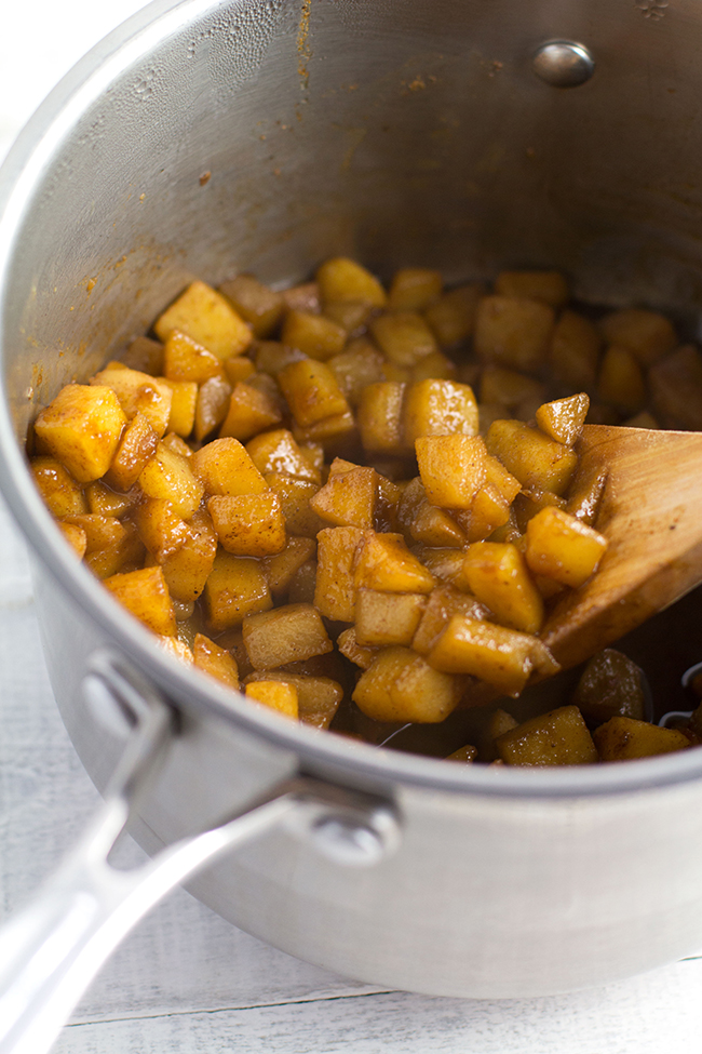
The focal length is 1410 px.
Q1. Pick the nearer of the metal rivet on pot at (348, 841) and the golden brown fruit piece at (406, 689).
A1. Pretty sure it's the metal rivet on pot.

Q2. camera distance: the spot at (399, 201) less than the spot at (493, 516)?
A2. No

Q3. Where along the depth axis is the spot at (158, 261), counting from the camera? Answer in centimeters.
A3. Around 38.8 centimeters.

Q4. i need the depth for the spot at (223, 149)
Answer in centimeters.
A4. 37.6 centimeters.

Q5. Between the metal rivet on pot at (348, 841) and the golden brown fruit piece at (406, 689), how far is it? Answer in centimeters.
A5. I get 7.9 centimeters.

